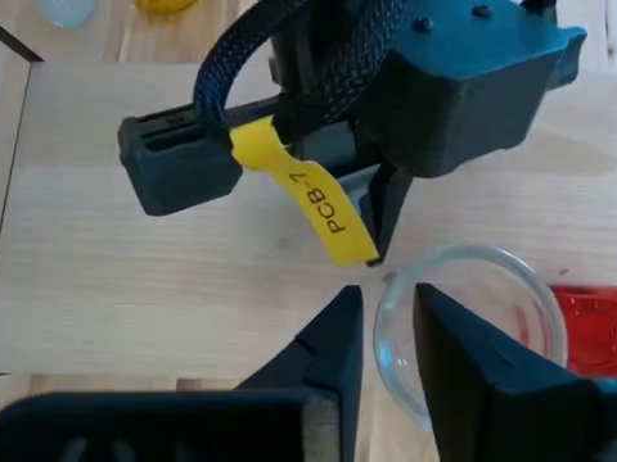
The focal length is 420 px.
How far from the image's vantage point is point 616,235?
0.234m

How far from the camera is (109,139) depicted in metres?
0.277

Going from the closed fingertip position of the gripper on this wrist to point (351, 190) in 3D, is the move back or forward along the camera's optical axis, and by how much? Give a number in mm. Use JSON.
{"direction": "forward", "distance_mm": 71}

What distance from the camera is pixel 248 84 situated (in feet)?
0.905

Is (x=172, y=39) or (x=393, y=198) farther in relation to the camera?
(x=172, y=39)

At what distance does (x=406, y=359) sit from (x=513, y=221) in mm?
104

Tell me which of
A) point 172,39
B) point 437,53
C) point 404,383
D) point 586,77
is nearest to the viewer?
point 437,53

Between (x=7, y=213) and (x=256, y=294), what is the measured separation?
0.163 metres

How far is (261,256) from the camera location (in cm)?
25.3

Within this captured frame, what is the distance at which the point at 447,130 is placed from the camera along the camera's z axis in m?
0.107

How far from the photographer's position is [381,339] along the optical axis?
23.7 centimetres

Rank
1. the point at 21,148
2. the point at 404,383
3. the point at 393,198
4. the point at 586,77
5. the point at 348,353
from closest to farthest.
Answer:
the point at 348,353
the point at 393,198
the point at 404,383
the point at 586,77
the point at 21,148

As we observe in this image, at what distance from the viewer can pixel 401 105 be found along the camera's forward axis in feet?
0.368

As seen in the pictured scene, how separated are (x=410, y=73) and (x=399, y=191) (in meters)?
0.094

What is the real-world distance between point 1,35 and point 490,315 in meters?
0.336

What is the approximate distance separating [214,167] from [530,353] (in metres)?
0.105

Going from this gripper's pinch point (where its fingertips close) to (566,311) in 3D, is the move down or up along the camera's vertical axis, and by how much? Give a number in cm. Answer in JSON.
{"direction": "down", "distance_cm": 2.2}

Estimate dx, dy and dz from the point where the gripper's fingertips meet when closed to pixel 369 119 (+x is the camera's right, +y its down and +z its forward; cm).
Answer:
(-0.2, -5.3, 1.9)

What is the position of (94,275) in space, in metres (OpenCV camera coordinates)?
(-0.126, 0.026, 0.261)

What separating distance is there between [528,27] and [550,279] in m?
0.173

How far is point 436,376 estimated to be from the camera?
82 millimetres

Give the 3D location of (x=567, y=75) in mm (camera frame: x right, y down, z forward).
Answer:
(77, -46, 117)

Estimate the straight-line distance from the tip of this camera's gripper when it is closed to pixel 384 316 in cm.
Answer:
13.7

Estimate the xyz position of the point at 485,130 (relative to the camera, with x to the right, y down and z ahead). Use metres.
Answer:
(0.049, -0.028, 0.113)

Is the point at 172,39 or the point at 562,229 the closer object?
the point at 562,229

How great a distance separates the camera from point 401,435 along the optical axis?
0.267 meters
